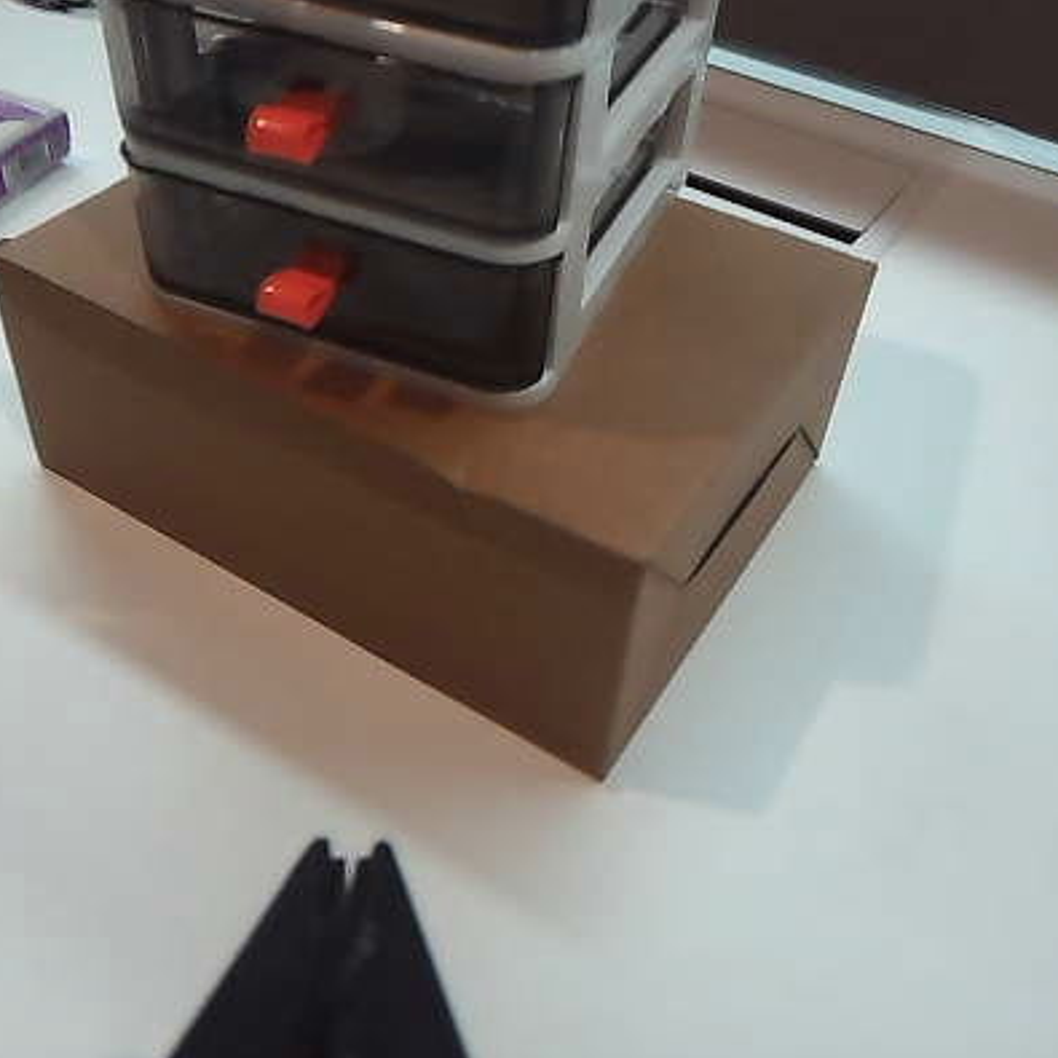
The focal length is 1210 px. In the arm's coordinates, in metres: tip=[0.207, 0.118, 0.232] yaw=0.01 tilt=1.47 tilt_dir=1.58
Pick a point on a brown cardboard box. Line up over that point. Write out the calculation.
Brown cardboard box: at (534, 558)
Where the gripper would land: below the picture
Offset right in the picture ≈ 0.033 m
Offset up in the picture ≈ 0.178 m
Picture right, in the arm's axes = (cos(yaw), sin(yaw)) = (cos(0.01), sin(0.01)) = (1.000, 0.010)
Picture up, in the arm's axes = (-sin(yaw), cos(yaw)) = (-0.010, 1.000)
Move = offset right × picture right + offset up × picture up = 0.033 × (1.000, 0.010) + 0.178 × (-0.010, 1.000) = (0.031, 0.178) m
Target = tip + move = (0.207, 0.118) + (0.031, 0.178) = (0.238, 0.296) m
Distance to move = √(0.031² + 0.178²) = 0.181 m
Lined up before the move (within 0.02 m)? 0.181 ≥ 0.02, so no
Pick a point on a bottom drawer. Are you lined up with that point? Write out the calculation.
Bottom drawer: at (427, 309)
Where the gripper would land: below the picture
Offset right in the picture ≈ -0.001 m
Offset up in the picture ≈ 0.223 m
Picture right, in the arm's axes = (cos(yaw), sin(yaw)) = (cos(0.01), sin(0.01)) = (1.000, 0.010)
Picture up, in the arm's axes = (-sin(yaw), cos(yaw)) = (-0.010, 1.000)
Move = offset right × picture right + offset up × picture up = -0.001 × (1.000, 0.010) + 0.223 × (-0.010, 1.000) = (-0.003, 0.223) m
Target = tip + move = (0.207, 0.118) + (-0.003, 0.223) = (0.204, 0.341) m
Distance to move = √((-0.003)² + 0.223²) = 0.223 m
Lined up (within 0.02 m)? 0.223 ≥ 0.02, so no
